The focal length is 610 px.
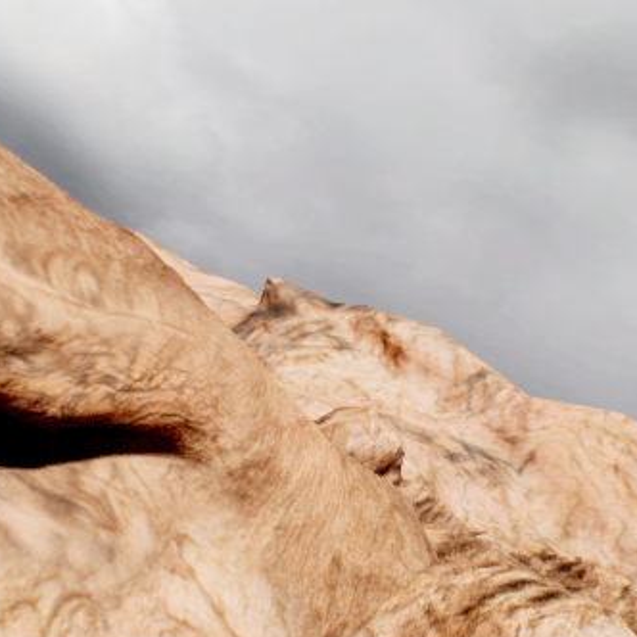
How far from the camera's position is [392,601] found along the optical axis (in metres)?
10.2

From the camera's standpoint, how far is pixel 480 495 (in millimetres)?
21903

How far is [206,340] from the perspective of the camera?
895cm

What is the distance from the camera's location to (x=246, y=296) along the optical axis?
45706 millimetres

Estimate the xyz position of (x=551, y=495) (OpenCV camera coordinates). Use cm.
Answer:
(913, 701, 2281)

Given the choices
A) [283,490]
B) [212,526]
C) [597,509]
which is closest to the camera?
[212,526]

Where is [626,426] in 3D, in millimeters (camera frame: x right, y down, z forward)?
(14077, 5035, 26511)

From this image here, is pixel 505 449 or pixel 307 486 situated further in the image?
pixel 505 449

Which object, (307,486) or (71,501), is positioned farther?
(307,486)

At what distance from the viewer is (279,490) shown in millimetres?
9422

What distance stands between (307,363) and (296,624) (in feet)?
72.0

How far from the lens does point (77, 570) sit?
271 inches

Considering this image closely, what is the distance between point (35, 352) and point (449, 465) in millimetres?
18752

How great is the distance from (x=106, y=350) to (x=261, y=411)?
108 inches

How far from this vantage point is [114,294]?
8339 mm

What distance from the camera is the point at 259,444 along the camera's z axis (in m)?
9.31

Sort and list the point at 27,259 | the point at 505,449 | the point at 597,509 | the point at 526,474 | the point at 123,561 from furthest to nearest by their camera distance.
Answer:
the point at 505,449, the point at 526,474, the point at 597,509, the point at 27,259, the point at 123,561

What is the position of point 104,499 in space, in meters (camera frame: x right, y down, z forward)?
(-2.60, 2.28, 7.74)

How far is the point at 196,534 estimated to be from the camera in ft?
27.8

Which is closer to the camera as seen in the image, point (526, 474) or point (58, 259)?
point (58, 259)

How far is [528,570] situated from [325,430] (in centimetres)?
551

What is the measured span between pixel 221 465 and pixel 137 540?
180 centimetres

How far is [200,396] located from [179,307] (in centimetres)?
130
